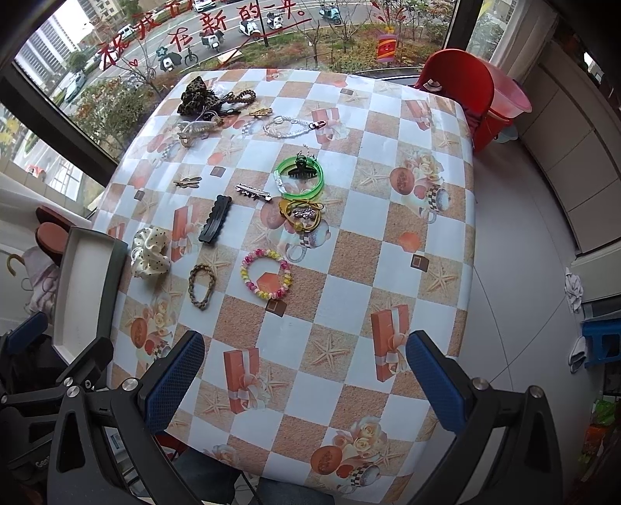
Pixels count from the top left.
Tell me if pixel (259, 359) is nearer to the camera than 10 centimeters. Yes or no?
no
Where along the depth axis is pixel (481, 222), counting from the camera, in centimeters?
90.9 centimeters
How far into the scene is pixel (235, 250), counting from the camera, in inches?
13.1 inches
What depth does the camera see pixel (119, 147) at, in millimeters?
1412 millimeters
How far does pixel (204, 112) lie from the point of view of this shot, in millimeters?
395 millimeters
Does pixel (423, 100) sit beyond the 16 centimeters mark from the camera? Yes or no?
yes
